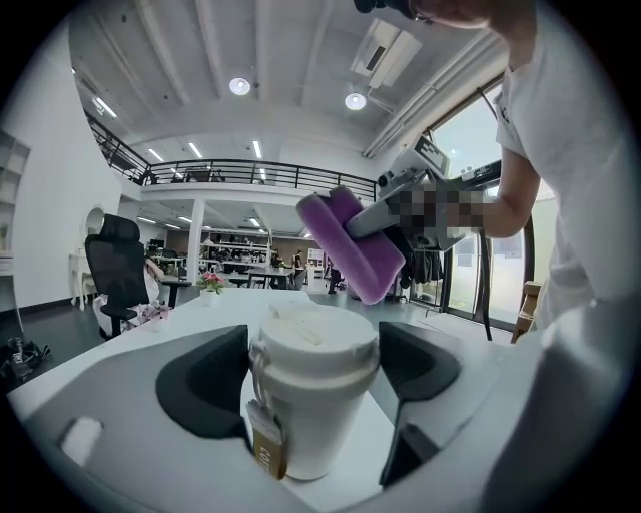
Operator: So how far away from us is the folded purple cloth near x=352, y=241 in this picture (feet)?
Robot: 0.5
Operator: What's the depth to the spot at pixel x=399, y=207 (feet)?
Robot: 0.5
Operator: How far away from the viewer does the spot at pixel x=219, y=174 sit (feet)?
Robot: 13.0
Operator: Checking: how far is the spot at pixel x=390, y=137 from my camera right now (feet)?
Robot: 12.0
